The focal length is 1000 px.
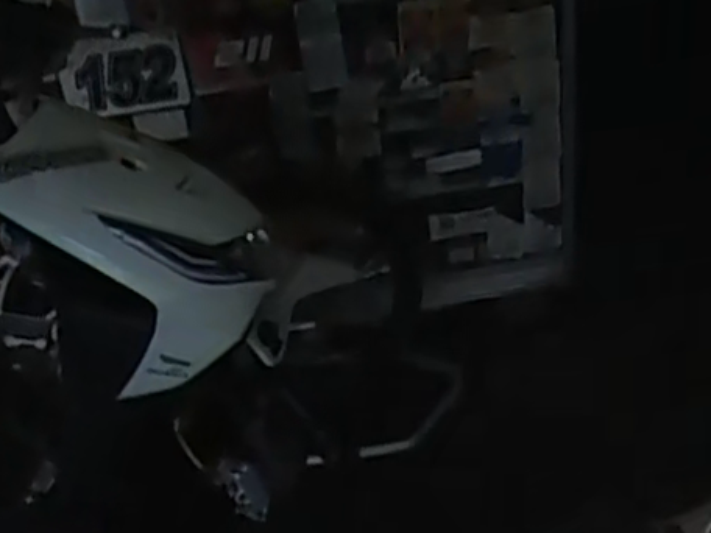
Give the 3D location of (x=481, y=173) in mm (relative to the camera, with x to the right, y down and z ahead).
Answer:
(246, -182, 1961)

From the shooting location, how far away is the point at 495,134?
1.92 meters

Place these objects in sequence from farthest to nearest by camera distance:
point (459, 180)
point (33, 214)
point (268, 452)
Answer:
point (459, 180) > point (268, 452) > point (33, 214)

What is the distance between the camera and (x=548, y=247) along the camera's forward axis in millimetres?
2051

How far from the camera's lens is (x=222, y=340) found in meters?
1.24

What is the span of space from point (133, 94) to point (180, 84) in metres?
0.09

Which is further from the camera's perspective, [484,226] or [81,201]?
[484,226]

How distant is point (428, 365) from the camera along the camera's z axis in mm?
2067

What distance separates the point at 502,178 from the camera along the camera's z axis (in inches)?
77.49

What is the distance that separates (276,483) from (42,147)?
67.7 cm

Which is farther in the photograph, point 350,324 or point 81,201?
point 350,324

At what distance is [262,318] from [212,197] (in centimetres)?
18.0

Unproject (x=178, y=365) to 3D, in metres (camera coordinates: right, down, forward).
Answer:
(-0.219, 0.123, 1.227)

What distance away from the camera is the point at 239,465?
153.5 cm

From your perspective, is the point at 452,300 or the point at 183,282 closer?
the point at 183,282

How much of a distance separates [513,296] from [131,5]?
96.4 cm

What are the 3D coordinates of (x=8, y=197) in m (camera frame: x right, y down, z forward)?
(-0.395, -0.079, 1.122)

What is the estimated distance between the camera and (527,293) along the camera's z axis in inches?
82.43

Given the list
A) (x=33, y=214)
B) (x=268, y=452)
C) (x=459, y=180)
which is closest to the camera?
(x=33, y=214)

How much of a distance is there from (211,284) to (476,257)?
0.94m

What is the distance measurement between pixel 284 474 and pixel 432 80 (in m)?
0.78

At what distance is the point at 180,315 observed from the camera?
3.935ft

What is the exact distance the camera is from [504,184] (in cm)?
197.3
